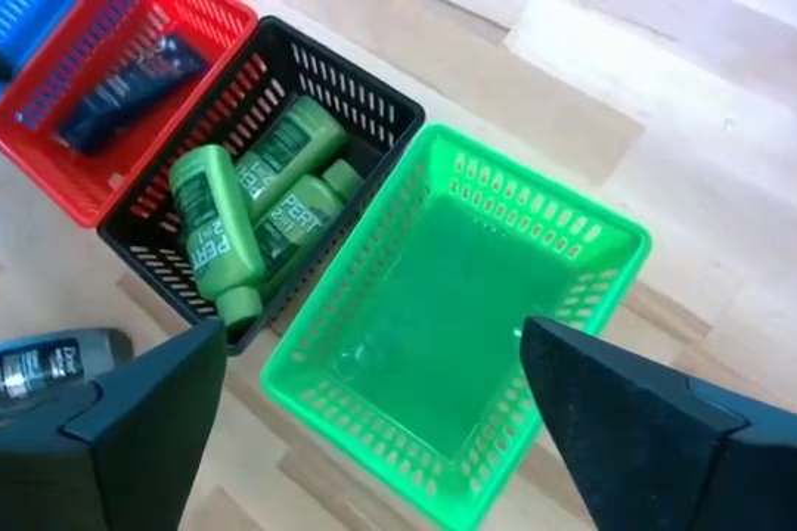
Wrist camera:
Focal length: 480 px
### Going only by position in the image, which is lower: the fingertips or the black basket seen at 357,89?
the fingertips

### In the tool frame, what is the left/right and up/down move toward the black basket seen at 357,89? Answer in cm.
left 0.1 cm; up 5.3 cm

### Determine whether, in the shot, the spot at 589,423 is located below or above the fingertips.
below

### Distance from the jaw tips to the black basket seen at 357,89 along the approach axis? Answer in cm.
17.7 cm

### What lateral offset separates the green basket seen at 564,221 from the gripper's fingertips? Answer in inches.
right 3.8 in

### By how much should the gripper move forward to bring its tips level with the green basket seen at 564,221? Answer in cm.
12.4 cm

